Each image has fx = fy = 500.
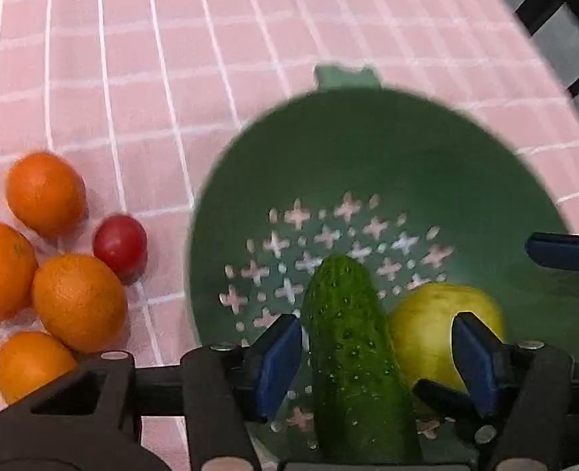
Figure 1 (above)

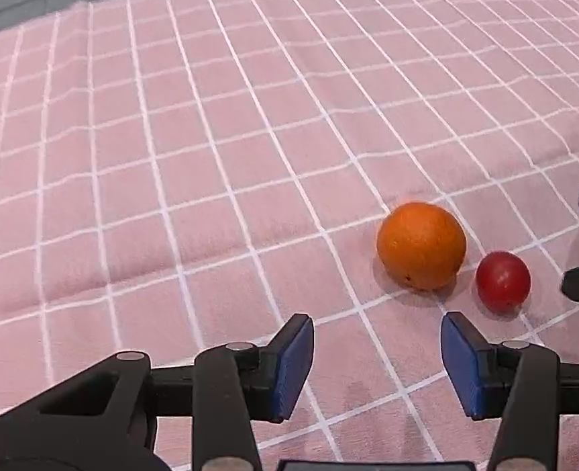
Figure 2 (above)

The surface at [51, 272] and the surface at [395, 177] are 20.7 centimeters apart.
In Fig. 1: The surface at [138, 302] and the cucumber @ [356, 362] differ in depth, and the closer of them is the cucumber @ [356, 362].
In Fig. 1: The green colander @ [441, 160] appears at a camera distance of 26.3 centimeters.
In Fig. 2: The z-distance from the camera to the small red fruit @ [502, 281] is 22.7 centimeters.
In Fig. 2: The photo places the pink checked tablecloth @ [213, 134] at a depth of 32.0 centimeters.
